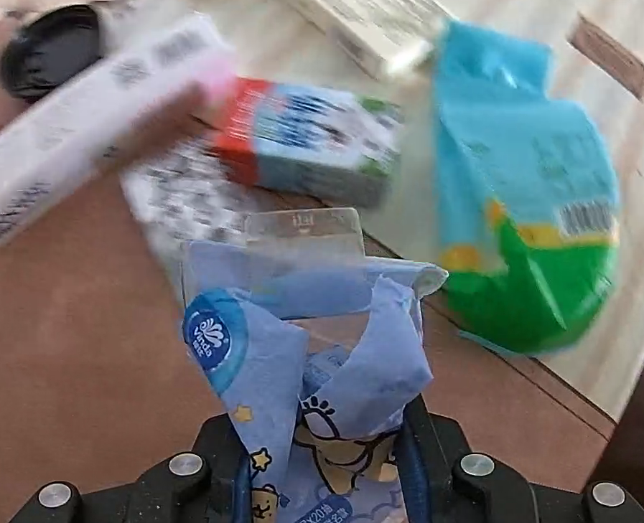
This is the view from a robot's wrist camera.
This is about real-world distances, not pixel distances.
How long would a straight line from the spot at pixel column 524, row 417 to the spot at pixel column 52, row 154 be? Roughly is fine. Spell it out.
Two hundred seventy-two millimetres
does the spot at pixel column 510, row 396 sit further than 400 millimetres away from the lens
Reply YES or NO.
NO
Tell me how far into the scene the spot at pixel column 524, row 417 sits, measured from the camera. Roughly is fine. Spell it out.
One hundred ninety-four millimetres
